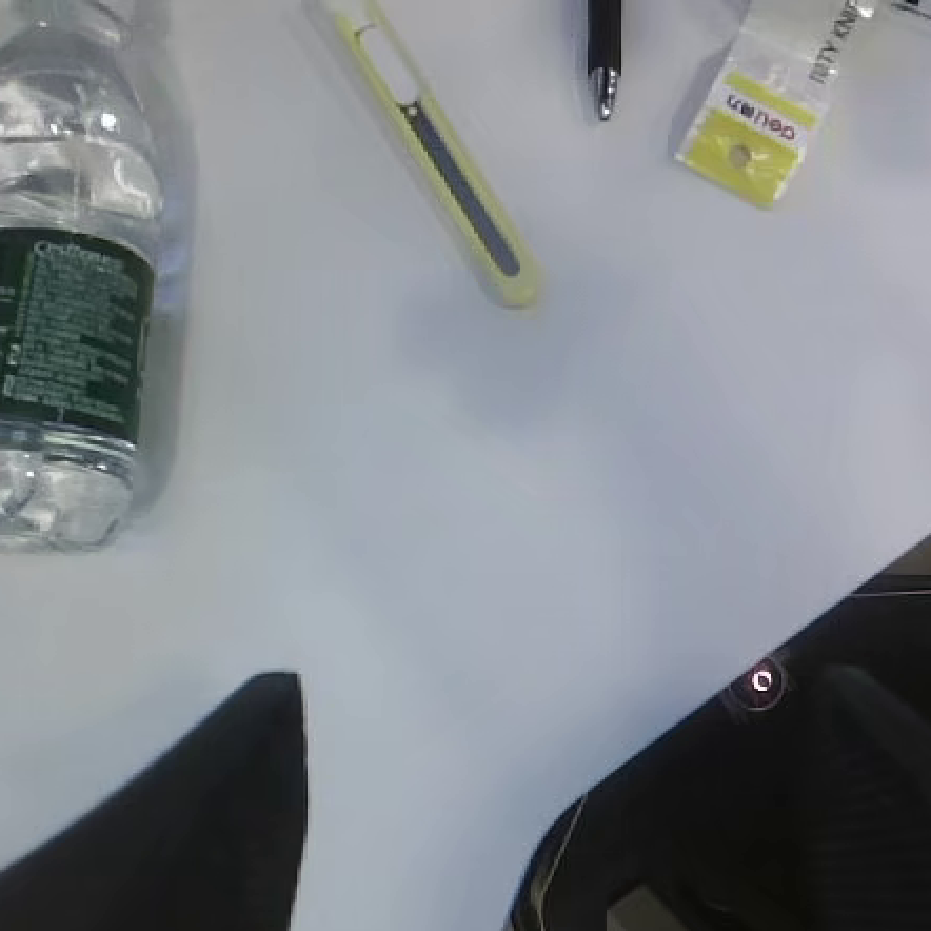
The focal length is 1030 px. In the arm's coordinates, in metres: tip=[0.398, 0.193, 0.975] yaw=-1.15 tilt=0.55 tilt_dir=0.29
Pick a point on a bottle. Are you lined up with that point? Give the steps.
Bottle: at (43, 230)
Going straight down, the gripper lands at: (494, 687)
Offset right in the picture ≈ -0.124 m
Offset up in the picture ≈ 0.120 m
Picture right, in the arm's axes = (cos(yaw), sin(yaw)) = (cos(-1.15), sin(-1.15)) = (0.408, -0.913)
Picture up, in the arm's axes = (-sin(yaw), cos(yaw)) = (0.913, 0.408)
Move = offset right * picture right + offset up * picture up = -0.124 * (0.408, -0.913) + 0.120 * (0.913, 0.408) = (0.059, 0.162) m
New position = tip + move = (0.398, 0.193) + (0.059, 0.162) = (0.457, 0.355) m
Distance to move = sqrt(0.059^2 + 0.162^2) = 0.172 m
Lined up (within 0.02 m)? 0.172 >= 0.02, so no
